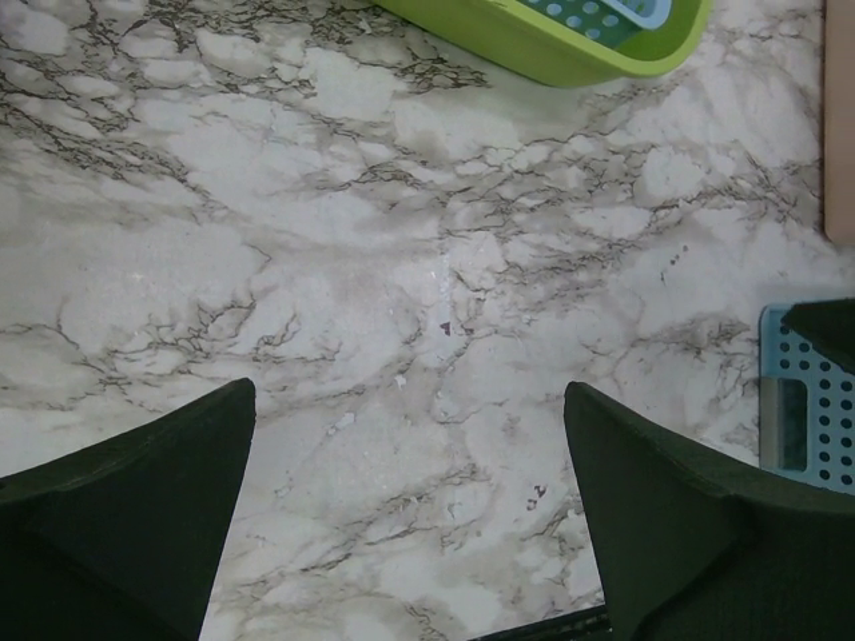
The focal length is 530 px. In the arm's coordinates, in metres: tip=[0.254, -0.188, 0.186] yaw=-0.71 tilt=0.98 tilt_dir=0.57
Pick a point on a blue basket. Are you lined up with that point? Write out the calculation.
Blue basket: at (609, 23)
Going straight down, the gripper lands at: (303, 372)
Offset right in the picture ~ 0.163 m
Offset up in the picture ~ 0.208 m
Picture right, in the arm's axes = (cos(yaw), sin(yaw)) = (cos(-0.71), sin(-0.71)) = (0.758, -0.652)
Picture up, in the arm's axes = (-sin(yaw), cos(yaw)) = (0.652, 0.758)
Move = offset right * picture right + offset up * picture up = 0.163 * (0.758, -0.652) + 0.208 * (0.652, 0.758) = (0.259, 0.051) m
New position = tip + move = (0.254, -0.188) + (0.259, 0.051) = (0.513, -0.137) m
Length of the move = sqrt(0.259**2 + 0.051**2) = 0.264 m
Lined up (within 0.02 m)? 0.264 >= 0.02, so no
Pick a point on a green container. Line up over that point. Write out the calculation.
Green container: at (505, 32)
Going straight down, the gripper lands at: (303, 372)
Offset right in the picture ~ 0.104 m
Offset up in the picture ~ 0.199 m
Picture right, in the arm's axes = (cos(yaw), sin(yaw)) = (cos(-0.71), sin(-0.71)) = (0.758, -0.652)
Picture up, in the arm's axes = (-sin(yaw), cos(yaw)) = (0.652, 0.758)
Move = offset right * picture right + offset up * picture up = 0.104 * (0.758, -0.652) + 0.199 * (0.652, 0.758) = (0.209, 0.083) m
New position = tip + move = (0.254, -0.188) + (0.209, 0.083) = (0.463, -0.105) m
Length of the move = sqrt(0.209**2 + 0.083**2) = 0.225 m
Lined up to begin with (within 0.02 m)? 0.225 >= 0.02, so no
